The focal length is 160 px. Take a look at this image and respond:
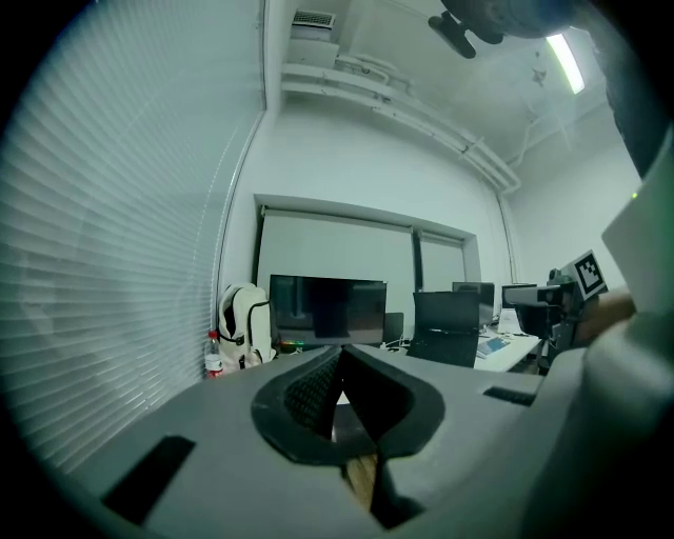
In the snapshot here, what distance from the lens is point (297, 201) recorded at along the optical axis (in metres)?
1.097

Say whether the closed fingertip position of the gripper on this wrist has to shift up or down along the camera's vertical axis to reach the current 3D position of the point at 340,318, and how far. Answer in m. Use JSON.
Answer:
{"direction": "down", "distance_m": 0.216}

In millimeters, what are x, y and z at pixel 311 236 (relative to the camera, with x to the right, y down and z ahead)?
(-196, -229, 1182)

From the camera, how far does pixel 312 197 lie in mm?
1069

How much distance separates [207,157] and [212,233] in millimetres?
315

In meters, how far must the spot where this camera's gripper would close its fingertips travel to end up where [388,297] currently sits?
1.221

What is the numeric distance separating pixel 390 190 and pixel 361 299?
0.975 meters

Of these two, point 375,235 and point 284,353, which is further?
point 375,235

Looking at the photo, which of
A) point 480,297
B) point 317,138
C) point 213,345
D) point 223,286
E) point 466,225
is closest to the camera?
point 213,345

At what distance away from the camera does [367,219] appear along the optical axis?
131.0 cm

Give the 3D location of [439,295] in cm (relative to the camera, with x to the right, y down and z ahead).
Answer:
(54.9, 15.4, 76.2)

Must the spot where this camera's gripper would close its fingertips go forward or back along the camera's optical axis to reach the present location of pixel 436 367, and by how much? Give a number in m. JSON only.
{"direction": "back", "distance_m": 0.047}

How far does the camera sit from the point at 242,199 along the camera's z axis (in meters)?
0.808

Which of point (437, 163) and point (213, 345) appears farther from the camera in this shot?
point (437, 163)

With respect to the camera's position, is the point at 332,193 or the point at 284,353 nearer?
the point at 284,353

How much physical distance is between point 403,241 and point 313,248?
80.1 cm

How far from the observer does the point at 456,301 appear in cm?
69.7

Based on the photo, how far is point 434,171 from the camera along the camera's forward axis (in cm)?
144.6

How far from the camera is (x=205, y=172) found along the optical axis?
45.4 cm

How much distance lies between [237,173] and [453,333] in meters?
1.471

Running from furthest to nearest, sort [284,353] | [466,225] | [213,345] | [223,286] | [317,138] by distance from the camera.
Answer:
[466,225] > [317,138] > [284,353] > [223,286] > [213,345]

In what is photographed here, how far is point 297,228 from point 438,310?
1.081m

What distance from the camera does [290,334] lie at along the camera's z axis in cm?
75.0

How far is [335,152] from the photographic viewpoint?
3.903 feet

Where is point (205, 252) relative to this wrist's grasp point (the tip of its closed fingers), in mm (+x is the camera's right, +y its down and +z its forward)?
(-551, -113, 440)

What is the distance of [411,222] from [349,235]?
1.977 ft

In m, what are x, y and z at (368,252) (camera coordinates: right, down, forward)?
(0.248, -0.117, 1.263)
